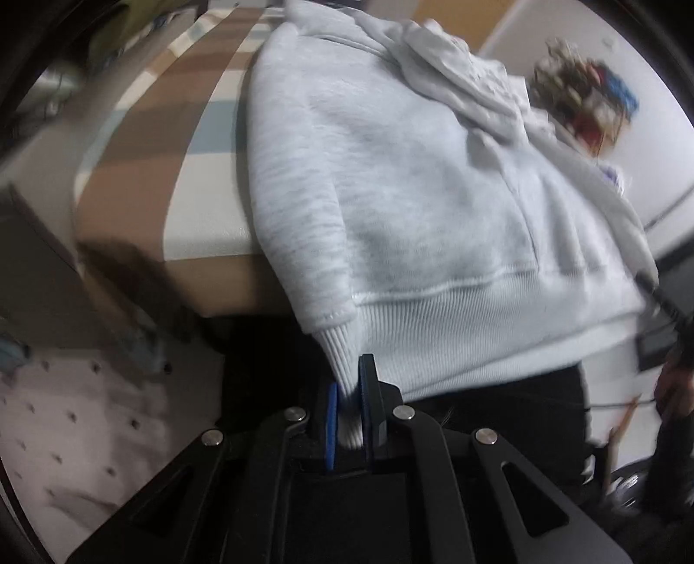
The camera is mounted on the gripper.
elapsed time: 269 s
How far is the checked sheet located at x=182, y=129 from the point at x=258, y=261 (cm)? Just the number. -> 10.4
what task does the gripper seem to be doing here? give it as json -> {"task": "folding or arranging a garment", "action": "gripping the cuff of a sleeve"}
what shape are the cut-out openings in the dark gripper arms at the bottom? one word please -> triangular
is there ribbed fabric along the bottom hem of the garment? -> yes, the bottom hem has a ribbed band.
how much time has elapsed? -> 269 seconds
